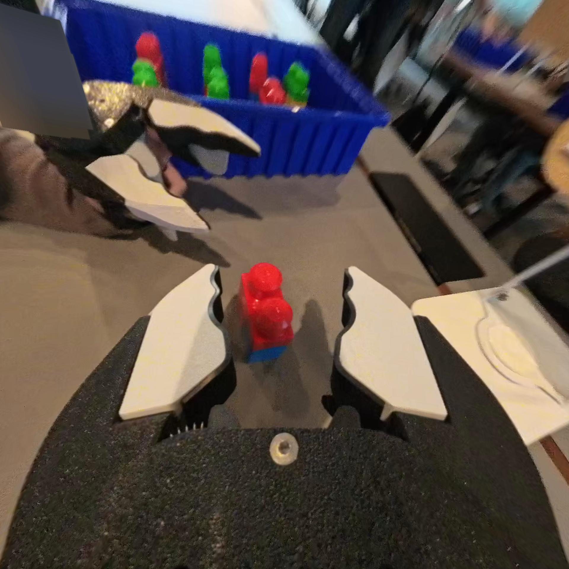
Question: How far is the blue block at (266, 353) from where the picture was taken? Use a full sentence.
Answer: From where the picture was taken, the blue block at (266, 353) is about 0.204 metres away.

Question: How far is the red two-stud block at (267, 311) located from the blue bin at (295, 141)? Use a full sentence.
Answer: In the real scene, the red two-stud block at (267, 311) and the blue bin at (295, 141) are separated by 0.278 metres, point to point.

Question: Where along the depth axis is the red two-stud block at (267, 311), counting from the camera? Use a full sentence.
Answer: From the lens, the red two-stud block at (267, 311) is about 0.168 metres away.

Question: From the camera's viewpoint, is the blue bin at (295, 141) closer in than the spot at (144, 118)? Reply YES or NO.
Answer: NO.

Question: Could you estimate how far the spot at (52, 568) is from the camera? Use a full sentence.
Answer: In this image, the depth of the spot at (52, 568) is roughly 0.035 metres.

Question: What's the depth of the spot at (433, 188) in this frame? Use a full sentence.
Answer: The spot at (433, 188) is at a depth of 0.487 metres.

